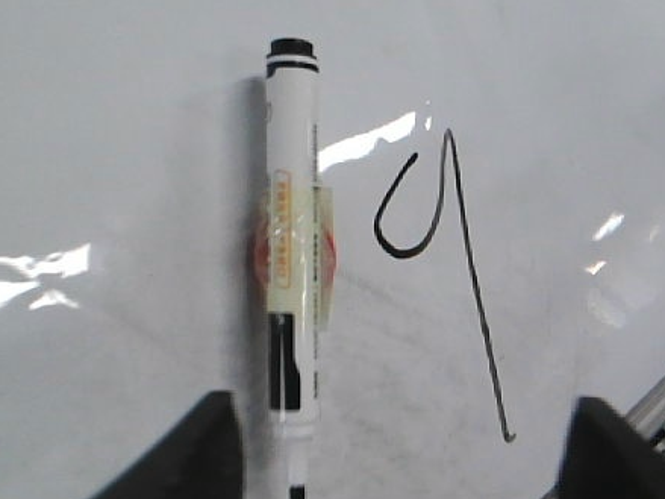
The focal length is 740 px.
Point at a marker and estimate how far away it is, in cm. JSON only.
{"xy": [291, 67], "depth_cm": 21.8}
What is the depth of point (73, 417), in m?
0.197
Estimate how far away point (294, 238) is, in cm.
21.8
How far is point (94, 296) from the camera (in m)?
0.200
